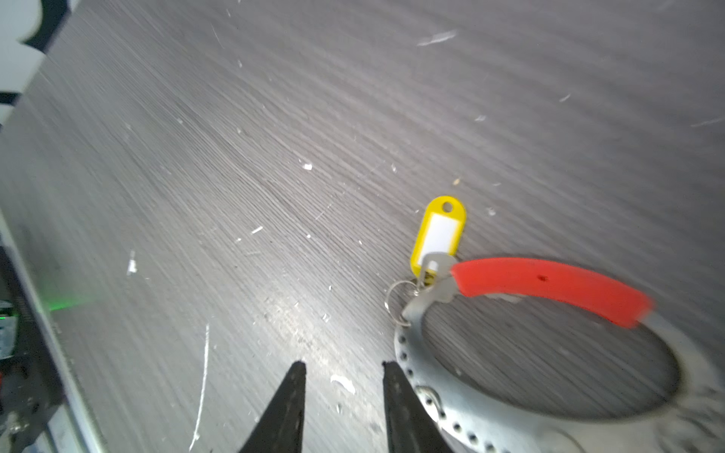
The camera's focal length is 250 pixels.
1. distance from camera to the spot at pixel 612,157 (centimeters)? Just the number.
13.1
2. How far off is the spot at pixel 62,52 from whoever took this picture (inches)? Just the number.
12.2
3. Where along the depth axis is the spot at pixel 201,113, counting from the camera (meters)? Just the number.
0.223
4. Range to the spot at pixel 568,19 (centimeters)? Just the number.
14.7
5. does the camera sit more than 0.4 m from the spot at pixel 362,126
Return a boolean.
false
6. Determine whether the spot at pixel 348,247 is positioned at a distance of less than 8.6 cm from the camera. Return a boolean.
false
